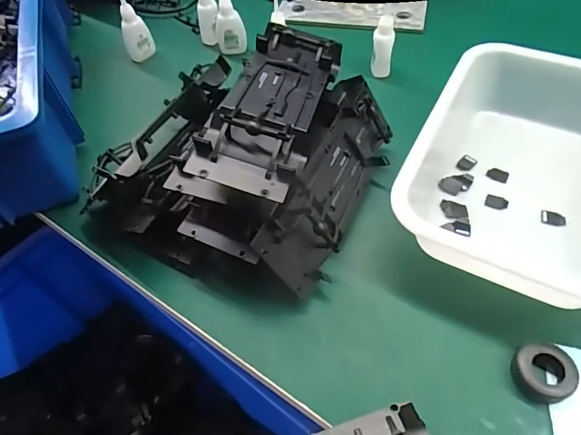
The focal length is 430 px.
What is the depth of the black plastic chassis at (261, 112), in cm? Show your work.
Edges: (295, 30), (232, 188)
True span ≈ 13.7 cm
Span in the image = √((295 − 232)² + (188 − 30)²) = 170 px
Distance from the camera = focal length × true span / span in the image = 430 × 13.7 / 170 = 34.7 cm
